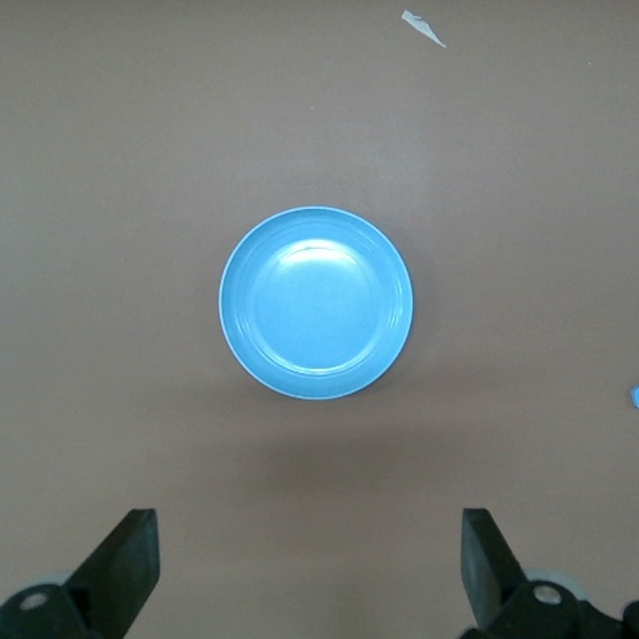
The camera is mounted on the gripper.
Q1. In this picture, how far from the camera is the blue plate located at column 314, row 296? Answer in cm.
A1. 54.5 centimetres

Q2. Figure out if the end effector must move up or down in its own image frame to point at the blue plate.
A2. Up

